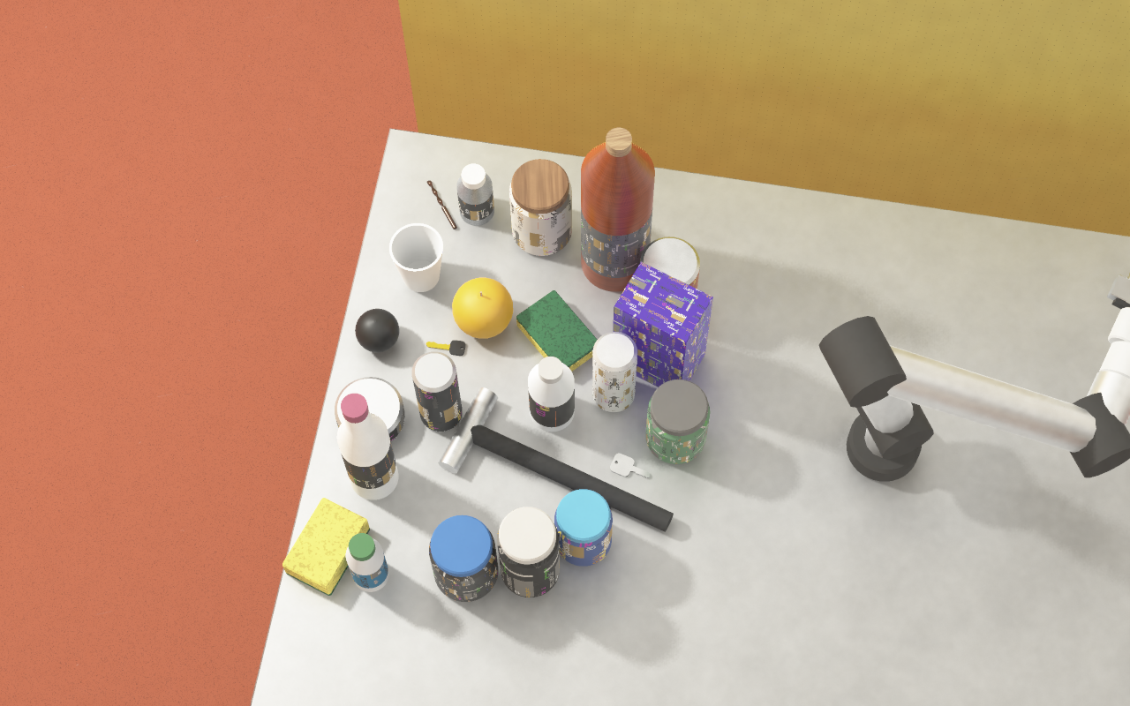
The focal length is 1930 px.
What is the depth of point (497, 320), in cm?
240.3
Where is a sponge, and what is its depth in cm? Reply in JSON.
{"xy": [557, 331], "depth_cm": 242.7}
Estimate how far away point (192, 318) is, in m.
3.231
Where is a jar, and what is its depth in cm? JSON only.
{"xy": [463, 559], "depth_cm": 222.1}
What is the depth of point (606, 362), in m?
2.292
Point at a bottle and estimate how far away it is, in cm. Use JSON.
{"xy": [615, 210], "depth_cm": 227.8}
